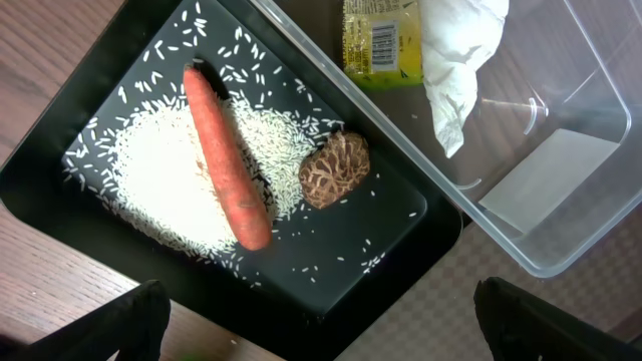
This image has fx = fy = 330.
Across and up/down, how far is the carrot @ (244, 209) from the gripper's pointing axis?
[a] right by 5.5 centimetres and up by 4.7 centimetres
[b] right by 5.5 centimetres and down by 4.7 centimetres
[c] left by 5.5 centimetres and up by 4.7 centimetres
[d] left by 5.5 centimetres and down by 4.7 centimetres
d
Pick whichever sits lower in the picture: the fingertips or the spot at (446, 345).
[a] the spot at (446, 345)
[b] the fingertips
a
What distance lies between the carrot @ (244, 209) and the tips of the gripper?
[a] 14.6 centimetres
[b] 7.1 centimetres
a
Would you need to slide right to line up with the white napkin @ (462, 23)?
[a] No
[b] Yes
b
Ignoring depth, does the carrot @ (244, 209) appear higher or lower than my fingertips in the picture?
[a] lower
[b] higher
b
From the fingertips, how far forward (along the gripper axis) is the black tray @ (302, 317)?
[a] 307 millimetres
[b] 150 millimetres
b
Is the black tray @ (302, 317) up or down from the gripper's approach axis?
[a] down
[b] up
a
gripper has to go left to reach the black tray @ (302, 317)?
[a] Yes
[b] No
a
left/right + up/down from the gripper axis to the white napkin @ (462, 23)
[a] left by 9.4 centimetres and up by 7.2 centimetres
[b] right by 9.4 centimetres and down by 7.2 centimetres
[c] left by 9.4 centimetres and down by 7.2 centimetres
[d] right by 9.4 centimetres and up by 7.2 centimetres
d
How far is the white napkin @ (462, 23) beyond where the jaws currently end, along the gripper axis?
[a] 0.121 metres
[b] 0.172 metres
b
